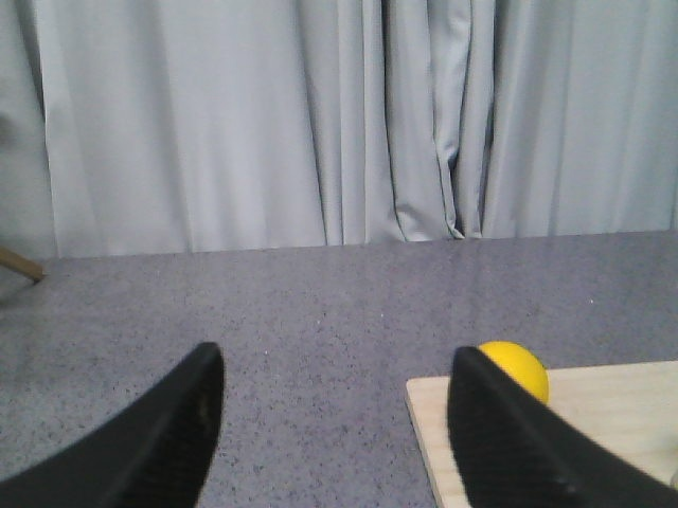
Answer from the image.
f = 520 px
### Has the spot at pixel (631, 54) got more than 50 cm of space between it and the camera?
Yep.

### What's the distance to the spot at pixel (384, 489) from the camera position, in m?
~0.379 m.

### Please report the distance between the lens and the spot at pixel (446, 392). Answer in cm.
~44.4 cm.

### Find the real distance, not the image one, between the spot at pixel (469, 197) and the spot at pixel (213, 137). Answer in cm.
~36.7 cm.

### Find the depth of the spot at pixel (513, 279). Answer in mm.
~664 mm.

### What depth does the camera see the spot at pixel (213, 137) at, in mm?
~709 mm.

